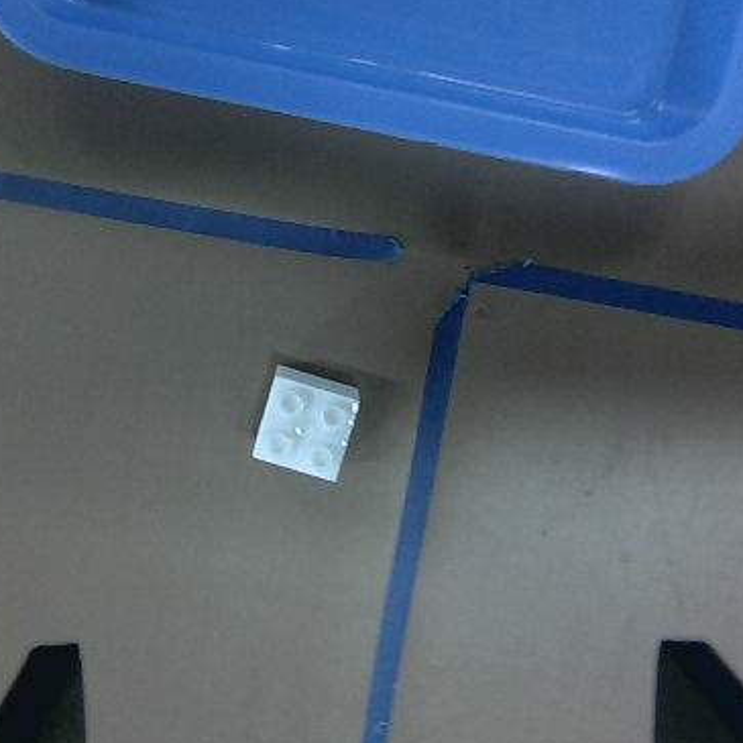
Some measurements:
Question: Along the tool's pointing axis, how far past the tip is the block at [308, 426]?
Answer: 18 cm

